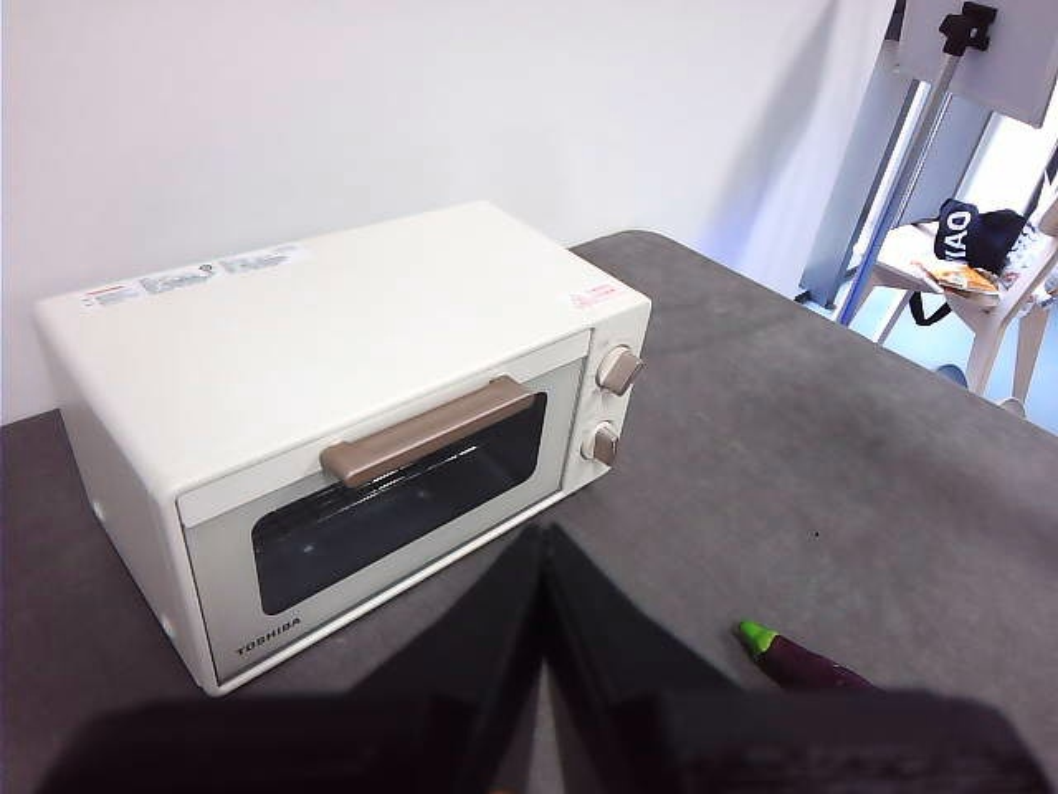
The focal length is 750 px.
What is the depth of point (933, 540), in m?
0.69
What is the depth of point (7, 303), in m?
0.62
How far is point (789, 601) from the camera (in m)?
0.61
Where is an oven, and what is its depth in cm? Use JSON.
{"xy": [349, 416], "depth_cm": 41.4}
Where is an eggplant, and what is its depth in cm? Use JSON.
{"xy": [797, 660], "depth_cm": 53.3}
